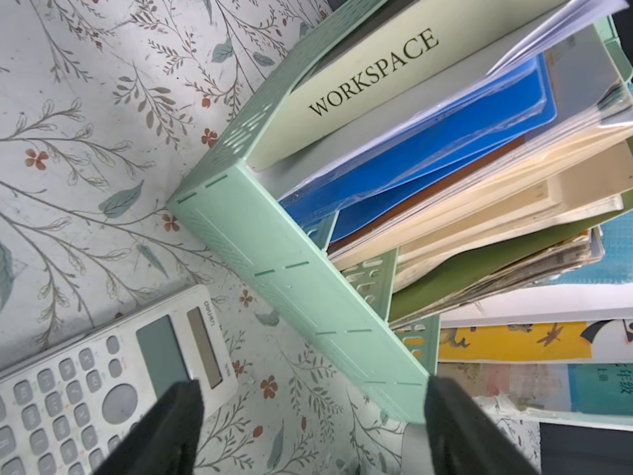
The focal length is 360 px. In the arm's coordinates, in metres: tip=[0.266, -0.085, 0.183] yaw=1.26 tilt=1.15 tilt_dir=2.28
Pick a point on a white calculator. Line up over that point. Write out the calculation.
White calculator: pixel (21, 401)
Where the gripper would land: (88, 382)
Gap right in the picture ≈ -0.027 m
Gap up in the picture ≈ -0.007 m
Picture right, in the arm's axes = (cos(yaw), sin(yaw)) = (cos(1.26), sin(1.26)) = (0.306, 0.952)
Picture up, in the arm's axes = (-sin(yaw), cos(yaw)) = (-0.952, 0.306)
Move = gap right × picture right + gap up × picture up = -0.027 × (0.306, 0.952) + (-0.007) × (-0.952, 0.306) = (-0.002, -0.028) m
New position = tip + move = (0.266, -0.085) + (-0.002, -0.028) = (0.264, -0.113) m
Length of the move = √((-0.002)² + (-0.028)²) = 0.028 m
Lined up before moving (within 0.02 m)? 0.028 ≥ 0.02, so no
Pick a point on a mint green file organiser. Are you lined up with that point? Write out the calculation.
Mint green file organiser: pixel (296, 273)
Where the gripper would land: (88, 382)
Gap right in the picture ≈ 0.109 m
Gap up in the picture ≈ 0.064 m
Picture right, in the arm's axes = (cos(yaw), sin(yaw)) = (cos(1.26), sin(1.26)) = (0.306, 0.952)
Picture up, in the arm's axes = (-sin(yaw), cos(yaw)) = (-0.952, 0.306)
Move = gap right × picture right + gap up × picture up = 0.109 × (0.306, 0.952) + 0.064 × (-0.952, 0.306) = (-0.028, 0.123) m
New position = tip + move = (0.266, -0.085) + (-0.028, 0.123) = (0.238, 0.038) m
Length of the move = √((-0.028)² + 0.123²) = 0.126 m
Lined up (within 0.02 m)? 0.126 ≥ 0.02, so no
